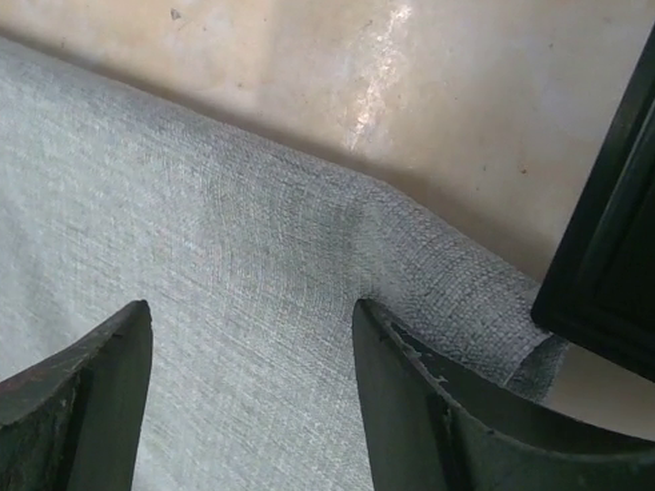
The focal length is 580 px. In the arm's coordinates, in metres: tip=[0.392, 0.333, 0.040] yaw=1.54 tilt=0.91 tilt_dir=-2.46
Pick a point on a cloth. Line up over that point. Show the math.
Cloth: pixel (46, 199)
Going straight down, the gripper lands at: (296, 295)
Gap right in the image: about -0.129 m
Gap up in the image: about 0.012 m
Image right, in the arm's axes = (cos(yaw), sin(yaw)) = (cos(1.54), sin(1.54)) = (0.031, 1.000)
Image up, in the arm's axes = (-sin(yaw), cos(yaw)) = (-1.000, 0.031)
Move = gap right * image right + gap up * image up = -0.129 * (0.031, 1.000) + 0.012 * (-1.000, 0.031) = (-0.016, -0.129) m
Goal = tip + move = (0.392, 0.333) + (-0.016, -0.129) = (0.376, 0.204) m
Distance to move = sqrt((-0.016)^2 + (-0.129)^2) = 0.130 m
Already lined up (within 0.02 m)? 0.130 >= 0.02, so no
